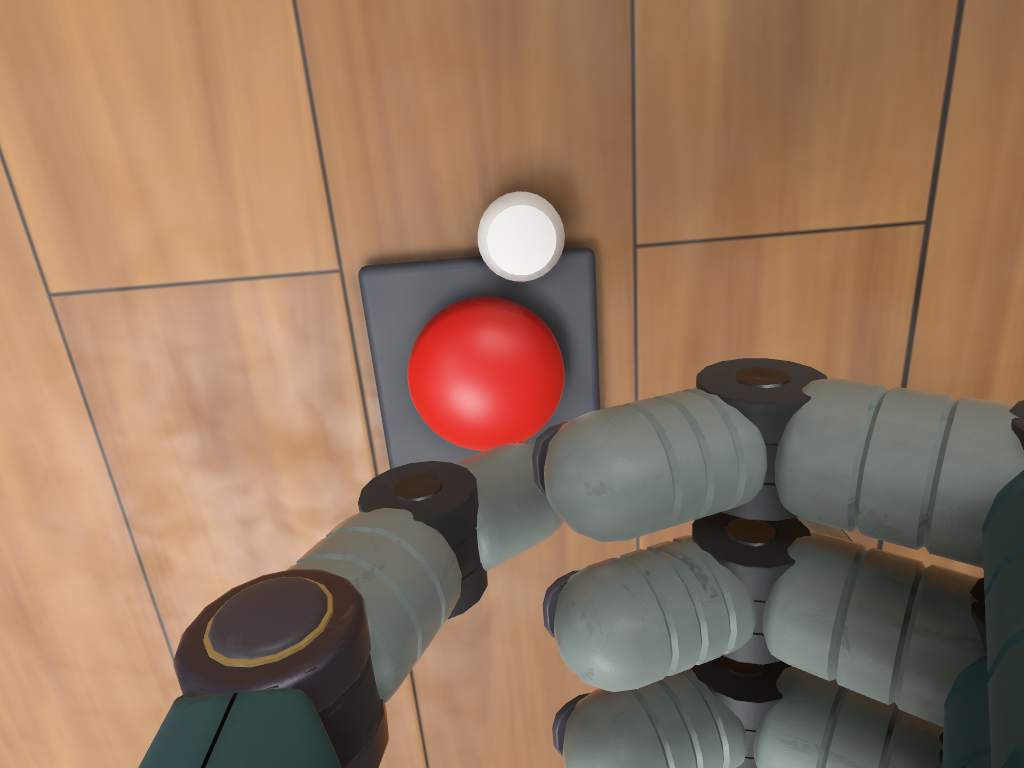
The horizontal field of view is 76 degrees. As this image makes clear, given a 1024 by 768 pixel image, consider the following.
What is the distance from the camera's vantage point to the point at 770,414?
12.3cm

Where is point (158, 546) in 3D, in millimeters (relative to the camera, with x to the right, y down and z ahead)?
(-183, 84, 340)

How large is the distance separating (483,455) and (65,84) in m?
0.231

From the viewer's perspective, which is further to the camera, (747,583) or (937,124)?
(937,124)

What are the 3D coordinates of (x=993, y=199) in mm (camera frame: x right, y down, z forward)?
(210, -80, 287)

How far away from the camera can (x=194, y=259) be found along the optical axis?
0.944 ft

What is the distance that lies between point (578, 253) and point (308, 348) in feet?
0.428

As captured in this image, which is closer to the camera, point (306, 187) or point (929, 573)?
point (929, 573)

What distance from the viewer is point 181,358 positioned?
304mm

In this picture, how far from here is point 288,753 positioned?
10.0cm

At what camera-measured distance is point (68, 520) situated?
33.4 centimetres

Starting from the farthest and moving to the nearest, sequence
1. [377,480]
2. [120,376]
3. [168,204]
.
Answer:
[120,376]
[168,204]
[377,480]

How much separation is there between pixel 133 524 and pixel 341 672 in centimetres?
27.2

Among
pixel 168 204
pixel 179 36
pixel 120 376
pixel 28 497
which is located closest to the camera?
pixel 179 36

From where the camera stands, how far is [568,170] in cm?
27.8

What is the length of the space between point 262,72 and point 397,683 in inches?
9.30

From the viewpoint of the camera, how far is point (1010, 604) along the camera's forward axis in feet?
0.259

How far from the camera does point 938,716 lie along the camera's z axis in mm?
120

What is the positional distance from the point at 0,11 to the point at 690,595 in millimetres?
320

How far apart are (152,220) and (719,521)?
0.854ft

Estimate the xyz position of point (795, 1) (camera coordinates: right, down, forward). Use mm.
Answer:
(111, -150, 257)

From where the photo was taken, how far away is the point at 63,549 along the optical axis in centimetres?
34.0

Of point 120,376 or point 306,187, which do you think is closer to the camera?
point 306,187
